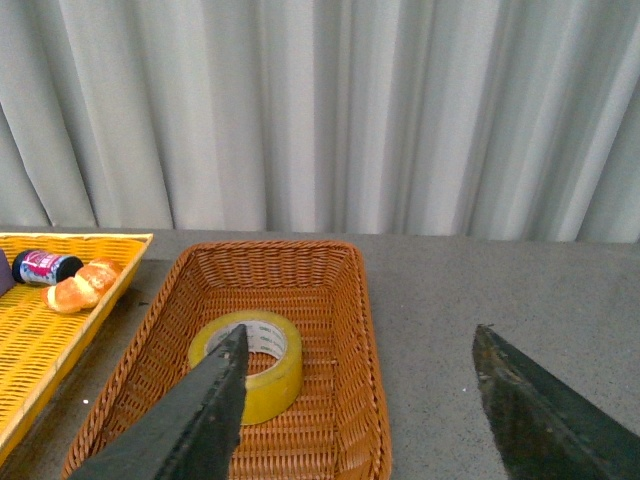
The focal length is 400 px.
distance from fingertips to the basket near (332, 435):
31 cm
